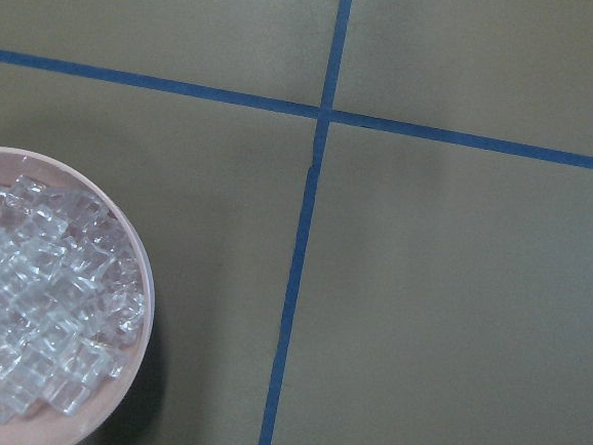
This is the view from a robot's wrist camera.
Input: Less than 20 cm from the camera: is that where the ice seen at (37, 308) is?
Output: no
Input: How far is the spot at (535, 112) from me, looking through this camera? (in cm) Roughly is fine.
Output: 40 cm
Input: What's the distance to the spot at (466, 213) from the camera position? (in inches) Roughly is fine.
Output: 16 in
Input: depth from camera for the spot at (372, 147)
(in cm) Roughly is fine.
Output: 40 cm
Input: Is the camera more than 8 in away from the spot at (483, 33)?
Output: yes
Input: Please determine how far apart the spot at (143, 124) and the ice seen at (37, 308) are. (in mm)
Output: 164 mm
